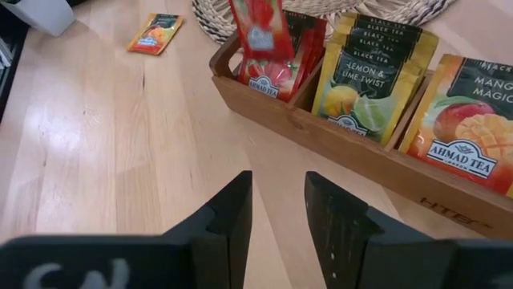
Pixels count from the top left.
Direction to move the gripper sideways, away from the mango sachets at (474, 120): left.
The lemon-lime sachets at (365, 80), compared to the mango sachets at (474, 120), appears on the left side in the image.
